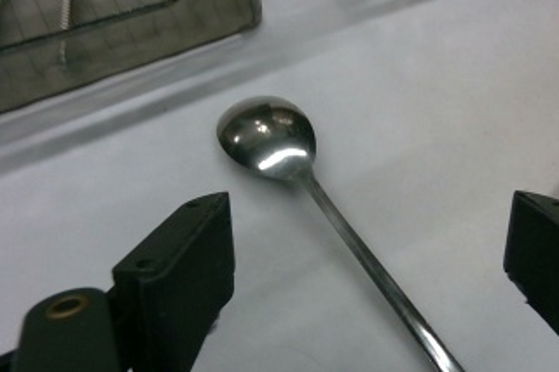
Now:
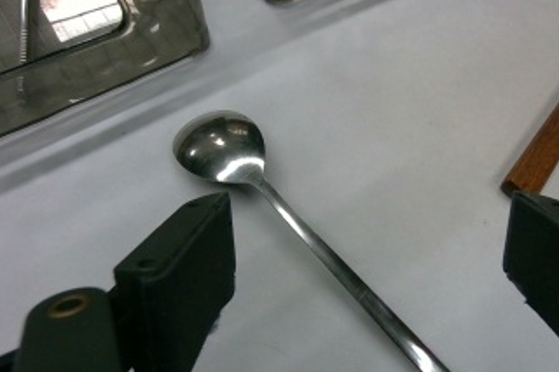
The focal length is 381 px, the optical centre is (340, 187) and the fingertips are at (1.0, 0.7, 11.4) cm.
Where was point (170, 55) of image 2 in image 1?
[219, 29]
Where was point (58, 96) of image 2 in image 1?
[100, 64]
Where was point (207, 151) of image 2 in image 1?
[250, 138]
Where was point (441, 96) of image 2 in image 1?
[498, 105]
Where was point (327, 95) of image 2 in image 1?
[381, 90]
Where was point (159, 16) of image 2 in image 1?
out of view
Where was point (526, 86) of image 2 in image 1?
out of view
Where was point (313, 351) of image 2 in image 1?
[339, 352]
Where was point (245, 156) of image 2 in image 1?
[290, 148]
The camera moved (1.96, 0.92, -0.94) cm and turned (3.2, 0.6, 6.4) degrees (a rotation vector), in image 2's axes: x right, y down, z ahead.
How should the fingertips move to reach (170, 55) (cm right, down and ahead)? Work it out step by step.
Same point in image 1: (219, 29)
Lens distortion: small
Corrected for the turn = (219, 29) rotated by (-3.2, -0.6, -6.4) degrees = (202, 67)
Disparity in x = 202 - 170 = 32 px
Pixels from centre = 202 - 340 = -138 px
Depth = (focal length · move right - pixels from centre · move ahead) / disparity = (381 · 1.96 - (-138) · (-0.94)) / 32 = (746.76 - 129.72) / 32 = 617.04 / 32 = 19.3 cm
Right of the camera = (x - centre x) · depth / focal length = (170 - 340) · 19.3 / 381 = -8.6 cm
Down from the camera = (y - centre y) · depth / focal length = (55 - 187) · 19.3 / 381 = -6.7 cm
From the fingertips = (right, down, depth) - fingertips = (-8.6, -6.7, 19.3) - (1.0, 0.7, 11.4) = (-9.6, -7.4, 7.9) cm
Between the fingers? no
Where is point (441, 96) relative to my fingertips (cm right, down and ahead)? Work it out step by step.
Same point in image 1: (498, 105)
Lens distortion: small
Corrected for the turn = (498, 105) rotated by (-3.2, -0.6, -6.4) degrees = (483, 111)
Disparity in x = 483 - 441 = 42 px
Pixels from centre = 483 - 340 = 143 px
Depth = (focal length · move right - pixels from centre · move ahead) / disparity = (381 · 1.96 - 143 · (-0.94)) / 42 = (746.76 - (-134.42)) / 42 = 881.18 / 42 = 21.0 cm
Right of the camera = (x - centre x) · depth / focal length = (441 - 340) · 21.0 / 381 = 5.6 cm
Down from the camera = (y - centre y) · depth / focal length = (96 - 187) · 21.0 / 381 = -5.0 cm
From the fingertips = (right, down, depth) - fingertips = (5.6, -5.0, 21.0) - (1.0, 0.7, 11.4) = (4.6, -5.7, 9.6) cm
Between the fingers? no
